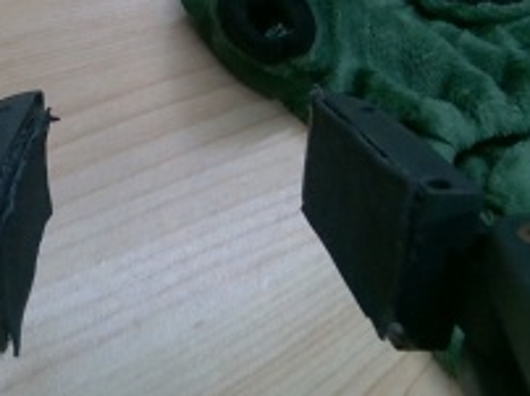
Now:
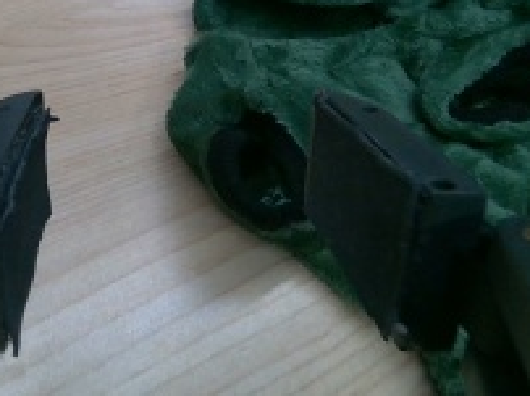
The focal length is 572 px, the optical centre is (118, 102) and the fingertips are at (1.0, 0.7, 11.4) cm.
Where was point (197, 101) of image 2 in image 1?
out of view
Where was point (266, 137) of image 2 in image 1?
out of view
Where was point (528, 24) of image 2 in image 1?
out of view
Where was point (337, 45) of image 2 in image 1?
out of view
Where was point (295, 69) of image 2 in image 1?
out of view
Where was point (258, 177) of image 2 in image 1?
[263, 14]
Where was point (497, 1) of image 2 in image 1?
out of view
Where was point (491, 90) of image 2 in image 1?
out of view
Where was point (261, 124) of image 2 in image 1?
out of view
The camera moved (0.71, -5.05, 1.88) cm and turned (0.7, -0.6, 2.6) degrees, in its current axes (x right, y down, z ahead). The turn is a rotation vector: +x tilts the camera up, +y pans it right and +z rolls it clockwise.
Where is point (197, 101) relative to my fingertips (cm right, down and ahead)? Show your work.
Same point in image 1: out of view, so can't triangulate
Depth ~ 20.8 cm
Right of the camera = (x - centre x) * depth / focal length = (197 - 118) * 20.8 / 572 = 2.9 cm
Down from the camera = (y - centre y) * depth / focal length = (101 - 102) * 20.8 / 572 = 0.0 cm
Offset = (right, down, depth) - fingertips = (2.9, 0.0, 20.8) - (1.0, 0.7, 11.4) = (1.9, -0.7, 9.4) cm
Between the fingers? no
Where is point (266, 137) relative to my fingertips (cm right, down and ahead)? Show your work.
Same point in image 1: out of view, so can't triangulate
Depth ~ 18.0 cm
Right of the camera = (x - centre x) * depth / focal length = (266 - 118) * 18.0 / 572 = 4.7 cm
Down from the camera = (y - centre y) * depth / focal length = (137 - 102) * 18.0 / 572 = 1.1 cm
Offset = (right, down, depth) - fingertips = (4.7, 1.1, 18.0) - (1.0, 0.7, 11.4) = (3.7, 0.4, 6.6) cm
Between the fingers? no
